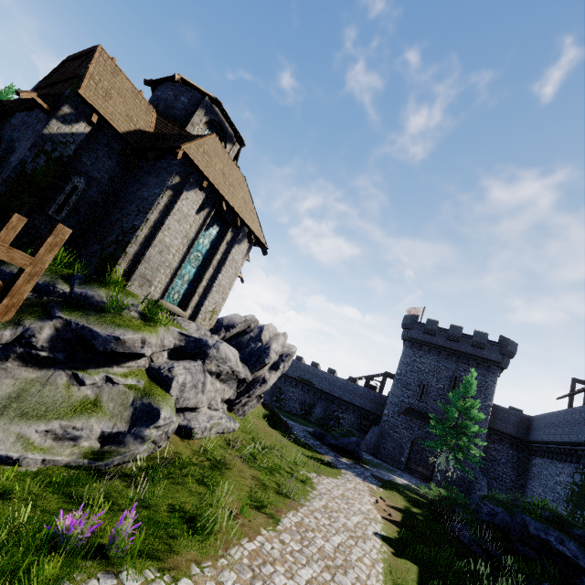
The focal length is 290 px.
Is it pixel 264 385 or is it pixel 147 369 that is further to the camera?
pixel 264 385

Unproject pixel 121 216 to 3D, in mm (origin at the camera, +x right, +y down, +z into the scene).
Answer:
(-6857, -3054, 11703)

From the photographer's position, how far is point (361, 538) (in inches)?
392

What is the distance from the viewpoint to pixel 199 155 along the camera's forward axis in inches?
483

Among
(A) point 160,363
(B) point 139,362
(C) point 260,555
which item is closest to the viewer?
(C) point 260,555

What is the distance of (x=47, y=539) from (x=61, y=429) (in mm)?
2918

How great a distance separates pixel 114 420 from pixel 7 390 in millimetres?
2361

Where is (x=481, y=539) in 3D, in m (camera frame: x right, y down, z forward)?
(9.08, 11.89, 14.07)

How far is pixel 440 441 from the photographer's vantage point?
77.5 ft

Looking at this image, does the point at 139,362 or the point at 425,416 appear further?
the point at 425,416

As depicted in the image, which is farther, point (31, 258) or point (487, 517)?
point (487, 517)

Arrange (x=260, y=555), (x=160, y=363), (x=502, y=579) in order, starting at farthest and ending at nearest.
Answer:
(x=502, y=579), (x=160, y=363), (x=260, y=555)

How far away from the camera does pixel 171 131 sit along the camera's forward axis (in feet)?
48.2

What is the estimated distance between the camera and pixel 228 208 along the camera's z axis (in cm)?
1432

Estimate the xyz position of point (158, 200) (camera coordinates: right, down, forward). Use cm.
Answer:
(-514, -353, 1123)

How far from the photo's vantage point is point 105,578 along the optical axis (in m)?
4.52

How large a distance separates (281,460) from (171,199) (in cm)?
1288

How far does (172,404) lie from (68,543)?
4403mm

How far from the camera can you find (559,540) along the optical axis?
12.5 meters

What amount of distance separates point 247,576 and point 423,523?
44.2 ft

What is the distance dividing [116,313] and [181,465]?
484 cm

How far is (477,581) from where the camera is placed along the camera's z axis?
11.1 m

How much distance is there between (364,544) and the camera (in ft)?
31.7
